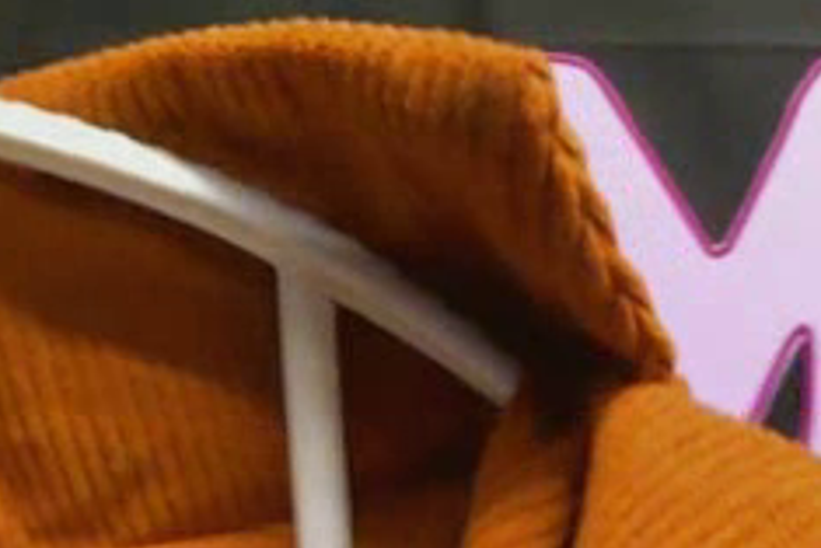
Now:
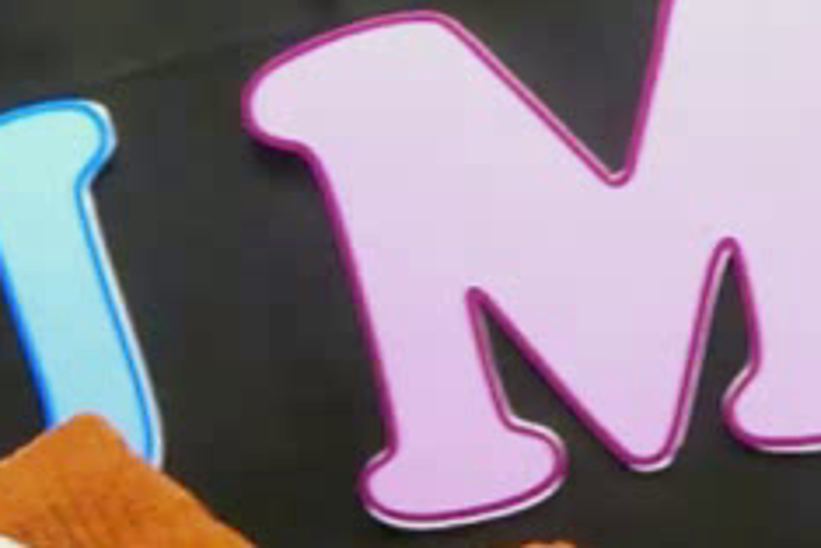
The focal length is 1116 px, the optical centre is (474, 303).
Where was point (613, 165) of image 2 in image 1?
[715, 236]
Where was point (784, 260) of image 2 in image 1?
out of view
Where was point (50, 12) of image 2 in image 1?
out of view
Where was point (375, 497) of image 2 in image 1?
hidden
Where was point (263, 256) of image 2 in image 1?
hidden
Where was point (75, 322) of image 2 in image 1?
hidden
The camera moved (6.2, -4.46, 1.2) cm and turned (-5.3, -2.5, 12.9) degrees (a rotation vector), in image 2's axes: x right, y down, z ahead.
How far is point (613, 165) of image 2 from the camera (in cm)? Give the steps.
Match in image 1: (715, 236)
Lens distortion: too large to triangulate
Depth ~ 54.2 cm
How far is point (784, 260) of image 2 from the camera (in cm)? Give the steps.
Match in image 1: out of view, so can't triangulate
Depth ~ 53.3 cm
